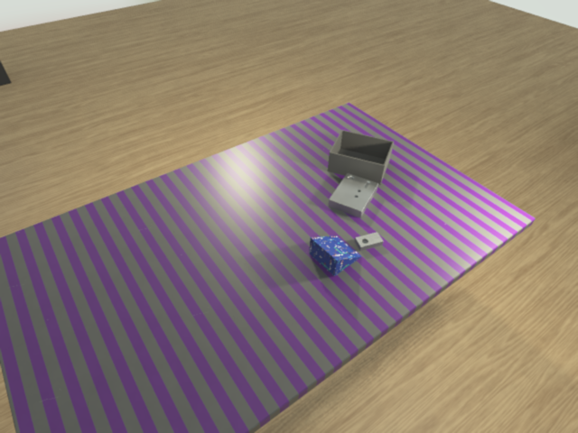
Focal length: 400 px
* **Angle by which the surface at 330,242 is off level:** 32°
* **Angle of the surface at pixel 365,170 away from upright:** 0°
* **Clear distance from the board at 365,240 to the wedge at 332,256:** 0.9 centimeters
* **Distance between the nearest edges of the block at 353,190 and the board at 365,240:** 7.3 centimeters
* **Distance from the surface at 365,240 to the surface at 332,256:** 14.5 centimeters
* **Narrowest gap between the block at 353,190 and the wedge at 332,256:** 9.2 centimeters
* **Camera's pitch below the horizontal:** 45°
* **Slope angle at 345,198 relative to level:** 0°
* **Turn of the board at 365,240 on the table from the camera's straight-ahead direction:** 71°
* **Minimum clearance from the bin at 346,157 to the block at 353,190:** 1.6 centimeters
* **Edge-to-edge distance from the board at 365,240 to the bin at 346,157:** 21.2 centimeters
